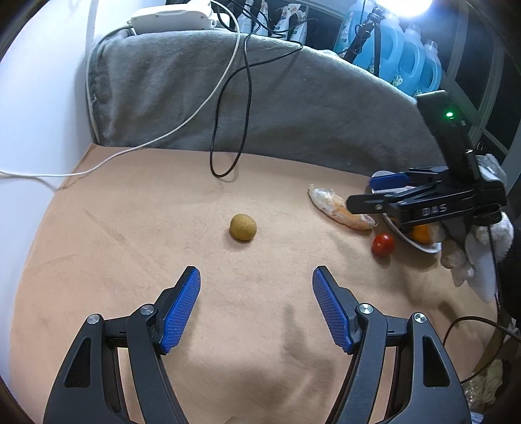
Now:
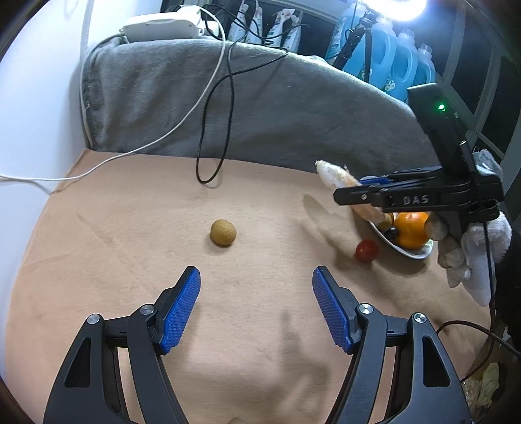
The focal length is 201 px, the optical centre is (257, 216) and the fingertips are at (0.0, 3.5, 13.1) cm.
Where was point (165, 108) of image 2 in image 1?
[176, 100]
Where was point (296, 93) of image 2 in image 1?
[311, 87]
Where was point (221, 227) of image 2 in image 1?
[242, 221]
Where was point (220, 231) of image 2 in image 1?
[240, 226]
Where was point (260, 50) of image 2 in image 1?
[275, 43]
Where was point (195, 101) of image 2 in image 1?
[208, 93]
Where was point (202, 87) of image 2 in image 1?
[215, 79]
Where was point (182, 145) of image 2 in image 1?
[194, 138]
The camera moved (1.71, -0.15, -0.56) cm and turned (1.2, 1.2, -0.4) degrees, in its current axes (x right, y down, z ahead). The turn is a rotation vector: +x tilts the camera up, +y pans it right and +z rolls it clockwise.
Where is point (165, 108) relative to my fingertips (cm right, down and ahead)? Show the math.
Match in image 1: (176, 100)
Lens distortion: too large to triangulate
Depth ≈ 23.9 cm
Right of the camera ≈ -13.4 cm
Down from the camera ≈ -15.8 cm
Offset = (right, down, depth) - fingertips = (-13.4, -15.8, 23.9) - (0.0, 3.5, 13.1) = (-13.4, -19.3, 10.8) cm
Would closing now pinch that exact spot? no
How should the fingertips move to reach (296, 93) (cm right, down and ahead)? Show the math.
Match in image 1: (311, 87)
Lens distortion: too large to triangulate
Depth ≈ 23.9 cm
Right of the camera ≈ 5.5 cm
Down from the camera ≈ -17.2 cm
Offset = (right, down, depth) - fingertips = (5.5, -17.2, 23.9) - (0.0, 3.5, 13.1) = (5.5, -20.7, 10.8) cm
Would closing now pinch that exact spot? no
